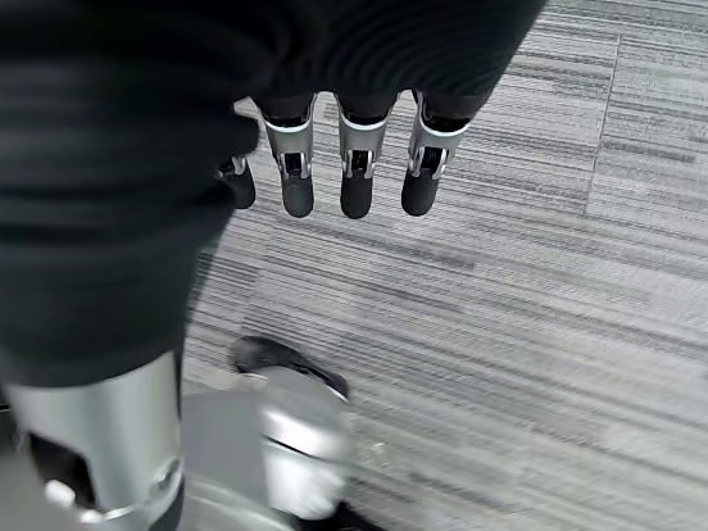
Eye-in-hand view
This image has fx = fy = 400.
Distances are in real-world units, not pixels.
**Question:** I'm wondering how far pixel (455, 298) is from pixel (629, 185).
**Answer:** 0.292 m or so.

**Question:** Kindly provide the distance between pixel (432, 457) and pixel (580, 13).
**Answer:** Approximately 0.709 m.

**Question:** Estimate the distance from the camera to pixel (455, 298).
**Answer:** That's 0.604 m.

**Question:** I'm checking: pixel (375, 195) further than 0.5 m from the camera?
**Answer:** Yes

